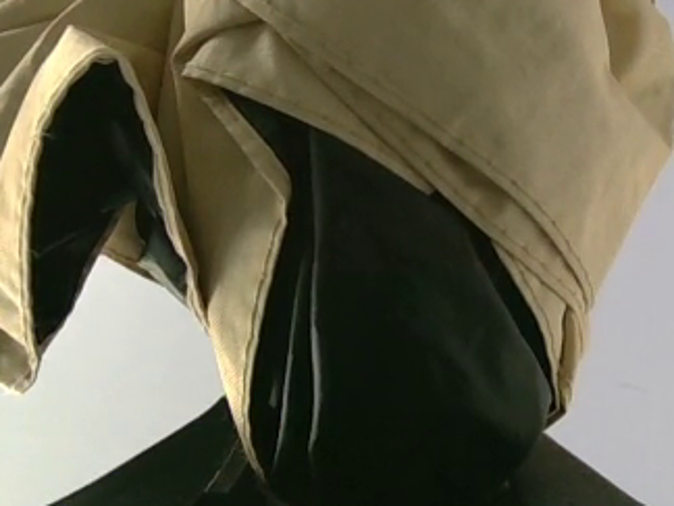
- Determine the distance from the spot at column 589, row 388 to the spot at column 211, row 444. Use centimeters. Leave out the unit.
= 61.9
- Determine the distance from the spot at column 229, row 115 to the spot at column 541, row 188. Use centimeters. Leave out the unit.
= 3.5
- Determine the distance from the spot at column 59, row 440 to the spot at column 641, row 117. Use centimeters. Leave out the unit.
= 75.6
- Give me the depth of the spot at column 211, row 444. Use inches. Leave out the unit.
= 3.9
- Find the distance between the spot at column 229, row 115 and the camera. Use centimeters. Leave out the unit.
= 8.9
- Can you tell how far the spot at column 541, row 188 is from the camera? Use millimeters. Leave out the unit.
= 90
